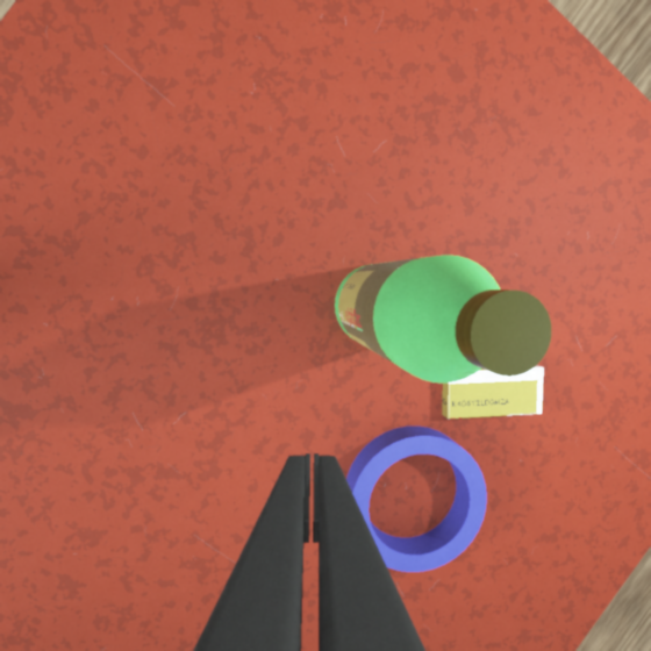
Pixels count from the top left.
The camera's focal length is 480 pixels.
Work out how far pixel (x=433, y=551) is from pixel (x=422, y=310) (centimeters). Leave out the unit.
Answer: 23.3
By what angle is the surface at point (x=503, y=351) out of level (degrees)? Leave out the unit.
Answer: 0
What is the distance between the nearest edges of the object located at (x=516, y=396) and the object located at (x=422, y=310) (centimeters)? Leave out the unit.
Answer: 4.2
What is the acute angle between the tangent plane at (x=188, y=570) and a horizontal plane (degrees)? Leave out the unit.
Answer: 0
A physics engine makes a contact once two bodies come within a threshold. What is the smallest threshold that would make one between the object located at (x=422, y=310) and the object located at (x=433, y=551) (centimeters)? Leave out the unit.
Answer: 6.5
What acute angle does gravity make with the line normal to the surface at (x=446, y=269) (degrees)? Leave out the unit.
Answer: 66
